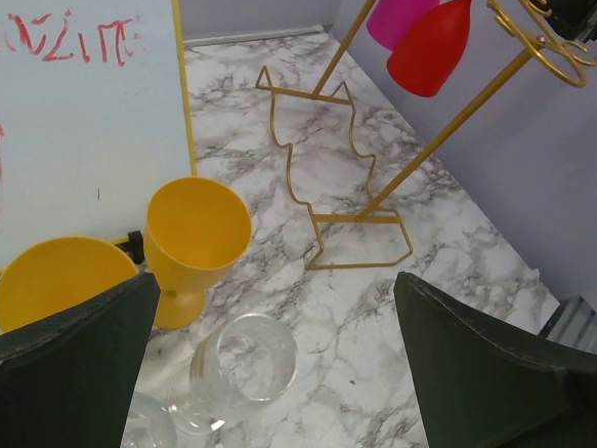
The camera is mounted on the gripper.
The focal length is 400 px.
The surface at <84, 441> lies at roughly 9.6 centimetres from the camera.
Looking through the camera, the surface at <512, 279> is about 69.8 centimetres away.
The distance from the camera to the surface at <14, 400> comes out to 7.2 centimetres.
As the crow flies, the surface at <351, 179> to the surface at <408, 81> is 18.4 centimetres.
Along the camera's viewing axis, the surface at <339, 431> is 44.1 centimetres out.
The distance of the surface at <339, 431> from the surface at <14, 400> is about 42.9 centimetres.
